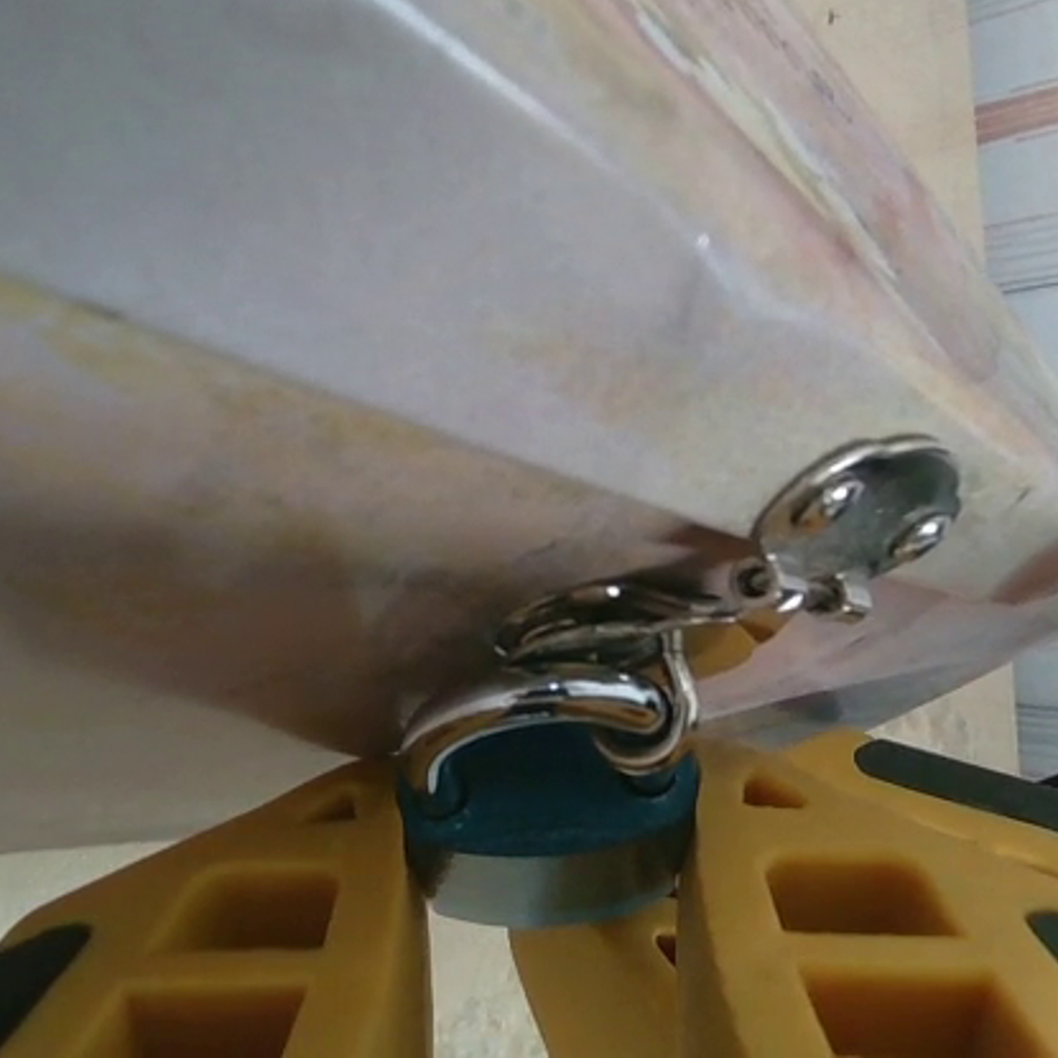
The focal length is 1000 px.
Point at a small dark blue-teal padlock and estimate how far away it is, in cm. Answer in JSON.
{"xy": [534, 834], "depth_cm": 7.6}
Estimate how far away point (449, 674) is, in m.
0.082
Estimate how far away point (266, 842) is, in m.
0.075
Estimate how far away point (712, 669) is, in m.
0.091
